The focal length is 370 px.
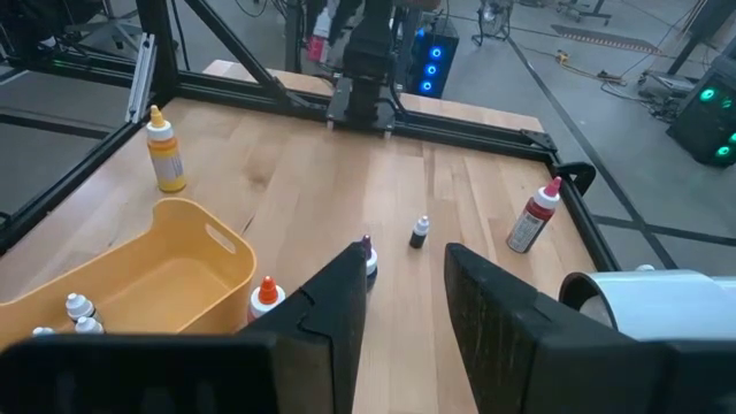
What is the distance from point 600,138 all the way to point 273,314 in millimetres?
3347

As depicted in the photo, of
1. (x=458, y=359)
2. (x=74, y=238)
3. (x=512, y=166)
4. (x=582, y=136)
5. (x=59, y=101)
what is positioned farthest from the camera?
(x=582, y=136)

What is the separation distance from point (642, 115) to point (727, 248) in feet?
5.750

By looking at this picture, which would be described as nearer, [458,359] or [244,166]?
[458,359]

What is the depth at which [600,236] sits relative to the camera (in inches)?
21.41

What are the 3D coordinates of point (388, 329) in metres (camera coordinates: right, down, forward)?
(0.022, 0.131, 0.398)

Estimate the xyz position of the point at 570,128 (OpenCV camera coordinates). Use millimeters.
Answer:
(1586, -611, 2892)

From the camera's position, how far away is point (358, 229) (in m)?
0.504

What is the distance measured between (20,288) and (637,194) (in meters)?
2.809

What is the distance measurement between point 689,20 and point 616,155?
7.406 ft

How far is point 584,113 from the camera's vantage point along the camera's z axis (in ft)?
10.329

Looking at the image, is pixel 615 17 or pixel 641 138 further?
pixel 615 17

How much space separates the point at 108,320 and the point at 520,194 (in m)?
0.585

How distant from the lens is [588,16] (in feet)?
15.064

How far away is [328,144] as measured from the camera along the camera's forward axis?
649mm

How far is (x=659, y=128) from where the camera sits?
3.164 metres

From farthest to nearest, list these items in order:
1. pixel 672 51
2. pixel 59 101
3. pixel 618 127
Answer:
pixel 672 51 > pixel 618 127 > pixel 59 101

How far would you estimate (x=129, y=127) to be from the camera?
597 millimetres

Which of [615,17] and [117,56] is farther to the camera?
[615,17]

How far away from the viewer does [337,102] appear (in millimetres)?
696

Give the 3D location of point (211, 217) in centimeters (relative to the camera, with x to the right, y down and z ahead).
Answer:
(-15.9, 1.1, 37.8)

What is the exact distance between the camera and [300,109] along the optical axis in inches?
27.28

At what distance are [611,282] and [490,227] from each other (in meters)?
0.245
